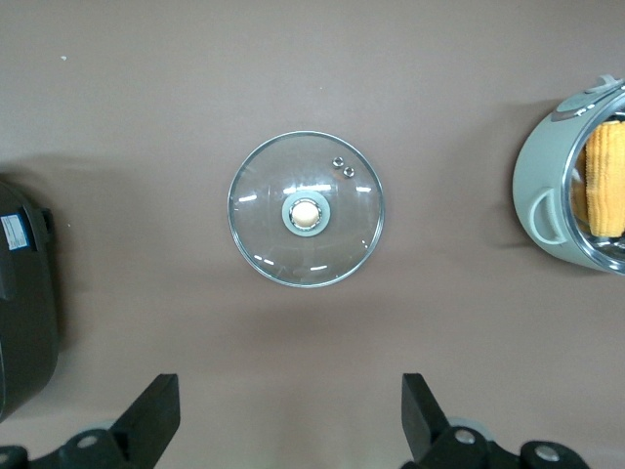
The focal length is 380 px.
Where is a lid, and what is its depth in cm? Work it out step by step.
Pixel: (307, 200)
Edge pixels: (306, 131), (306, 286)
Span in pixels = 286 - 131 = 155 px
Real span: about 23.7 cm
Depth = focal length * real span / span in pixels = 380 * 23.7 / 155 = 58.1 cm
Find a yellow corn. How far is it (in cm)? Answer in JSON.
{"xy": [606, 142], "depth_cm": 48.4}
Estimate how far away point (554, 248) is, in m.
0.52
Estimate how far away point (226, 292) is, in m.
0.60
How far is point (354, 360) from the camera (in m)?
0.62
